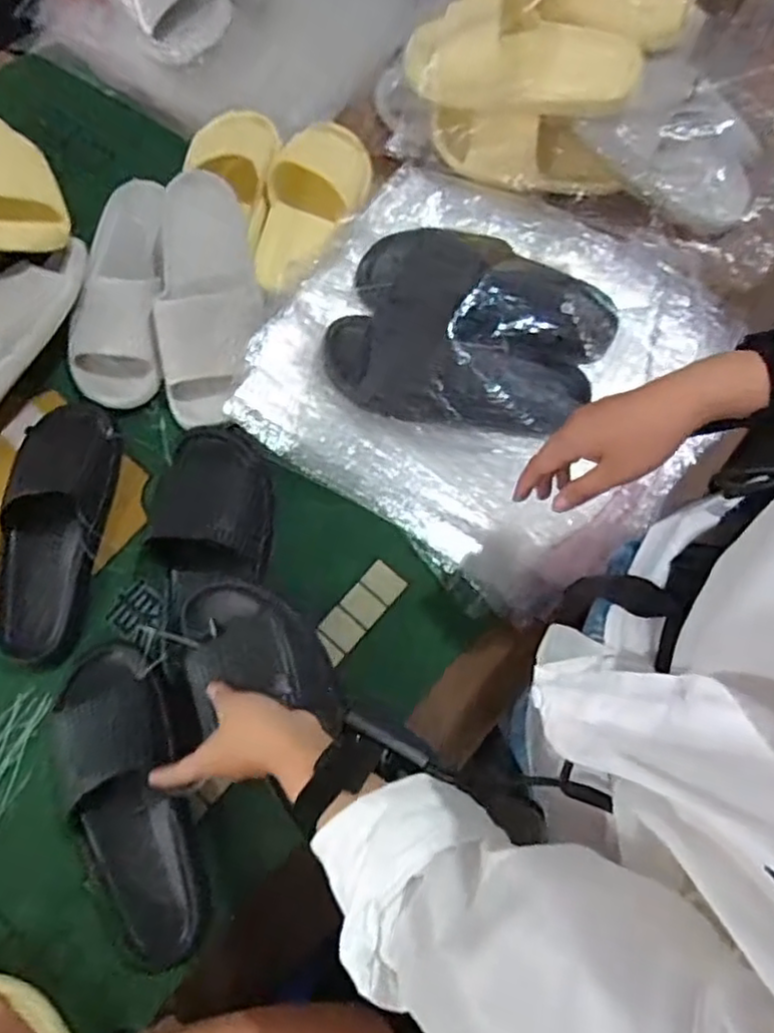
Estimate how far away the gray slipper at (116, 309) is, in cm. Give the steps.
Edge pixels: (121, 184), (117, 410)
Real size across the view ~ 23.7 cm
Apparent size = sqrt((121 - 117)**2 + (410 - 184)**2) = 226 px
Focal length ~ 680 px
Distance from the camera = focal length * real size / apparent size = 680 * 23.7 / 226 = 71.3 cm
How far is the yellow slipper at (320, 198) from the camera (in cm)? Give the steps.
Edge pixels: (362, 142), (255, 272)
Real size across the view ~ 18.8 cm
Apparent size = sqrt((362 - 255)**2 + (272 - 142)**2) = 168 px
Distance from the camera = focal length * real size / apparent size = 680 * 18.8 / 168 = 76.1 cm
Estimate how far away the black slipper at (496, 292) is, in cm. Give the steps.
Edge pixels: (364, 254), (614, 336)
Real size across the view ~ 26.6 cm
Apparent size = sqrt((614 - 364)**2 + (336 - 254)**2) = 263 px
Distance from the camera = focal length * real size / apparent size = 680 * 26.6 / 263 = 68.8 cm
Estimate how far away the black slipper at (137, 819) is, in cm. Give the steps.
Edge pixels: (95, 650), (163, 970)
Real size across the view ~ 28.9 cm
Apparent size = sqrt((163 - 95)**2 + (970 - 650)**2) = 327 px
Distance from the camera = focal length * real size / apparent size = 680 * 28.9 / 327 = 60.1 cm
